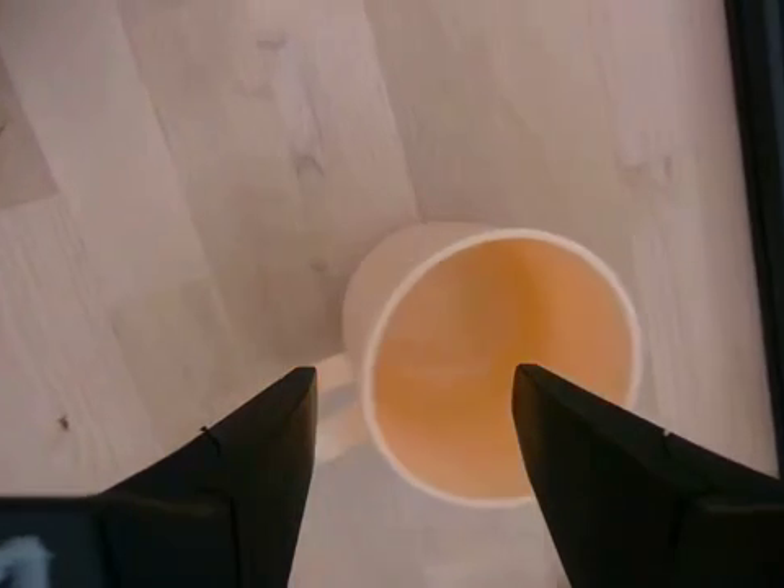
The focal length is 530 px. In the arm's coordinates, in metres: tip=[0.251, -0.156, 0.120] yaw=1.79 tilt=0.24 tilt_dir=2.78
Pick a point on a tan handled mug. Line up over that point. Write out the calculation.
Tan handled mug: pixel (479, 299)
Going straight down, the gripper lands at: (379, 337)
Offset right in the image ≈ 0.058 m
Offset up in the image ≈ -0.004 m
Image right, in the arm's axes = (cos(yaw), sin(yaw)) = (cos(1.79), sin(1.79)) = (-0.217, 0.976)
Image up, in the arm's axes = (-sin(yaw), cos(yaw)) = (-0.976, -0.217)
Move = offset right × image right + offset up × image up = 0.058 × (-0.217, 0.976) + (-0.004) × (-0.976, -0.217) = (-0.009, 0.057) m
New position = tip + move = (0.251, -0.156) + (-0.009, 0.057) = (0.242, -0.099) m
Length of the move = √((-0.009)² + 0.057²) = 0.058 m
Lined up before moving (within 0.02 m)? 0.058 ≥ 0.02, so no
